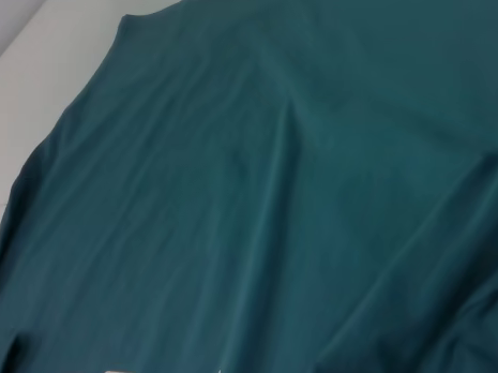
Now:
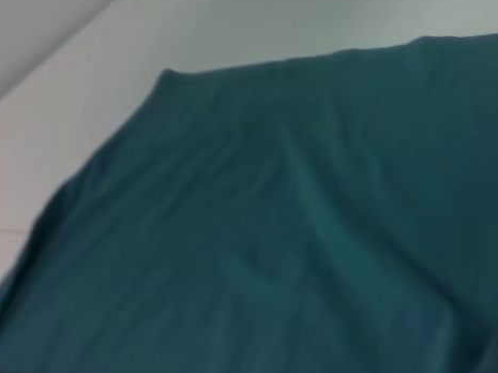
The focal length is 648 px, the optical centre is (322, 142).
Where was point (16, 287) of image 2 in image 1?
[5, 251]
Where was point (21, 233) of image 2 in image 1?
[6, 203]
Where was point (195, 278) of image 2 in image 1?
[183, 192]
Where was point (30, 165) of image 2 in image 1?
[6, 142]
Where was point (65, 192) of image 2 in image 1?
[42, 152]
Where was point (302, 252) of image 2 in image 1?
[289, 137]
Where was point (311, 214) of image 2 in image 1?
[292, 101]
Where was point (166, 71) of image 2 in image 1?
[126, 17]
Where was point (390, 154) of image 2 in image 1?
[365, 23]
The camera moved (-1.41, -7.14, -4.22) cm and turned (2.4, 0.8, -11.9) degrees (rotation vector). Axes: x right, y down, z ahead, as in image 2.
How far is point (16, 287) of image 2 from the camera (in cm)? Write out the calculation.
Match in image 1: (5, 251)
Lens distortion: small
Corrected for the turn = (5, 251) rotated by (-2.4, -0.8, 11.9) degrees = (-27, 210)
Shift in y = 210 - 287 = -77 px
Pixels from centre = 210 - 142 = 68 px
Depth = (focal length * move down - pixels from centre * move ahead) / shift = (648 * (-7.14) - 68 * (-4.22)) / (-77) = (-4626.72 - (-286.96)) / (-77) = -4339.76 / (-77) = 56.4 cm
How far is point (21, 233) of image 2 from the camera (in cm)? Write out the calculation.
Match in image 1: (6, 203)
Lens distortion: small
Corrected for the turn = (6, 203) rotated by (-2.4, -0.8, 11.9) degrees = (-15, 163)
Shift in y = 163 - 233 = -70 px
Pixels from centre = 163 - 142 = 21 px
Depth = (focal length * move down - pixels from centre * move ahead) / shift = (648 * (-7.14) - 21 * (-4.22)) / (-70) = (-4626.72 - (-88.62)) / (-70) = -4538.1 / (-70) = 64.8 cm
